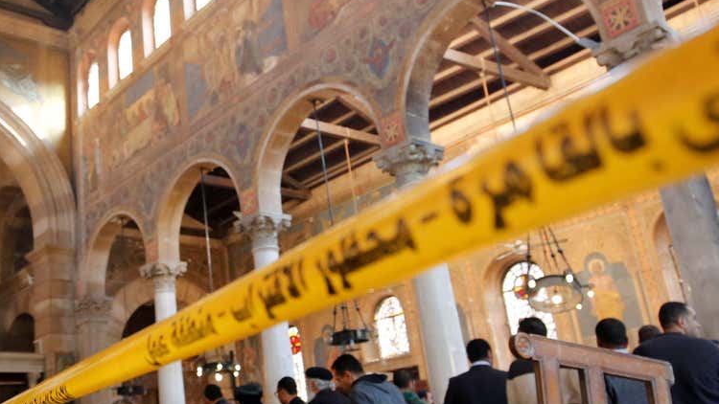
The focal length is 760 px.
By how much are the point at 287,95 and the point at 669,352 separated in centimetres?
644

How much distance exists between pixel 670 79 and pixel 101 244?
1385 cm

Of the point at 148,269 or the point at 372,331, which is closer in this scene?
the point at 148,269

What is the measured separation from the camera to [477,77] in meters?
13.1

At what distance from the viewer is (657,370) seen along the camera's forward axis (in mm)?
3831

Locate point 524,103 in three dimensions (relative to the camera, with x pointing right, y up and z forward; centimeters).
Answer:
(281, 173, 1381)

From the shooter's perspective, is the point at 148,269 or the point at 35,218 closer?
the point at 148,269

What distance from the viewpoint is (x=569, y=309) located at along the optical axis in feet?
32.5

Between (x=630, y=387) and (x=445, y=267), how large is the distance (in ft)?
18.7

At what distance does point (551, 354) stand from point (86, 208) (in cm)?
1181

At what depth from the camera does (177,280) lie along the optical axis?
1718 cm

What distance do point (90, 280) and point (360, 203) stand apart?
5469mm

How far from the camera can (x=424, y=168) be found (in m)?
8.66

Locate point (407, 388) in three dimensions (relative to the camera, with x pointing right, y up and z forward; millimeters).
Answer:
(484, -2018, 8419)

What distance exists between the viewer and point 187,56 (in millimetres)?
11714

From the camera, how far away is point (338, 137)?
1423cm

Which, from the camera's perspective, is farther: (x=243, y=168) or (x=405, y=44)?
(x=243, y=168)

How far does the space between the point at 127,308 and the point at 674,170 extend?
52.6 feet

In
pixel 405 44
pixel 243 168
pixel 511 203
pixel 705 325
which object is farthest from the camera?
pixel 243 168

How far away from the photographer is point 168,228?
39.3ft

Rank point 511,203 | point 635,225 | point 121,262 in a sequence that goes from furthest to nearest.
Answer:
point 121,262 > point 635,225 > point 511,203

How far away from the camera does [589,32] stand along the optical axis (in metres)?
12.3

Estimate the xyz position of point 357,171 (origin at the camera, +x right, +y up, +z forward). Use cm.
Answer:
(-11, 64, 1591)
